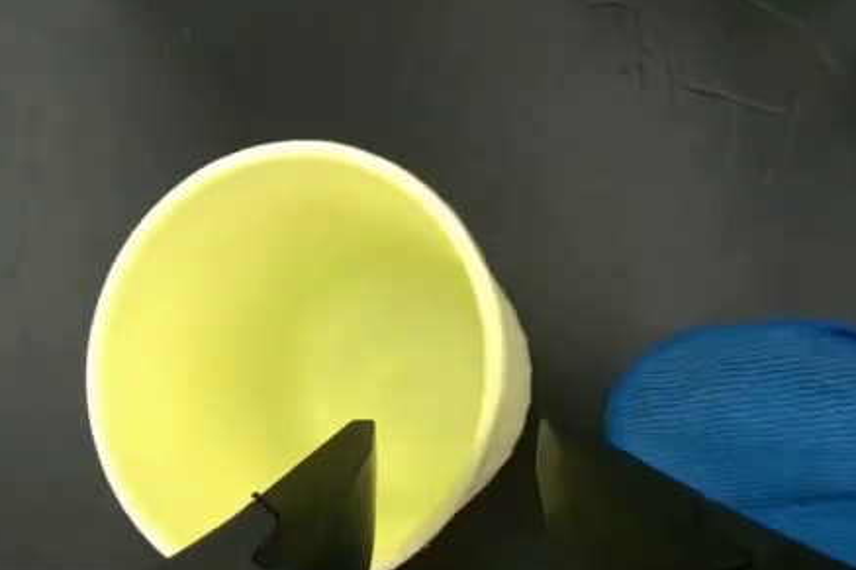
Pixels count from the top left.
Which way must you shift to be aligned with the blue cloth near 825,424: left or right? right
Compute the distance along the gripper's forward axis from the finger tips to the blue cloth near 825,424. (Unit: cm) 4.2
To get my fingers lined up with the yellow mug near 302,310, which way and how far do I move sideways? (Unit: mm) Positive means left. +35
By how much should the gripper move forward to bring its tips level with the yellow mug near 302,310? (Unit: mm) 65
